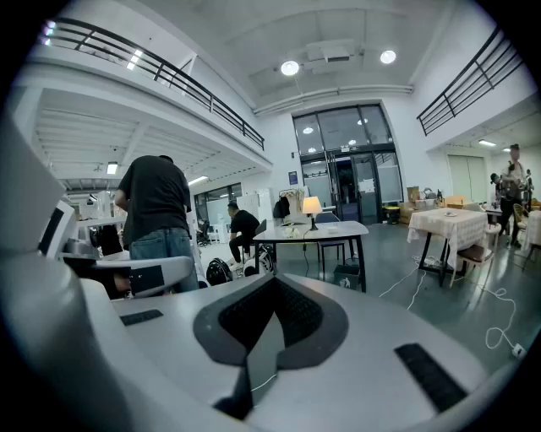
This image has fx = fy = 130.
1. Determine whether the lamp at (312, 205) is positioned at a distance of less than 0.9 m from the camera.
no
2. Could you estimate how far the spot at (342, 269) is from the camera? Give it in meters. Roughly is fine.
The range from the camera to the spot at (342, 269) is 1.3 m.
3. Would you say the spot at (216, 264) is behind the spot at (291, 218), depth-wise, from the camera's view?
no
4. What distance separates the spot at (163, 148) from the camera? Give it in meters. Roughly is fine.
The picture puts the spot at (163, 148) at a depth of 2.1 m.
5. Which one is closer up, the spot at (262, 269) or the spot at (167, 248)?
Depth-wise, of the spot at (262, 269) and the spot at (167, 248), the nearer is the spot at (167, 248).
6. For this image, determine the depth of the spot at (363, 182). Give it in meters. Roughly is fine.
The spot at (363, 182) has a depth from the camera of 3.7 m.
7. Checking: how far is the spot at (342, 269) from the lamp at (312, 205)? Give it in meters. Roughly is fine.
The estimated distance from the lamp at (312, 205) to the spot at (342, 269) is 0.8 m.
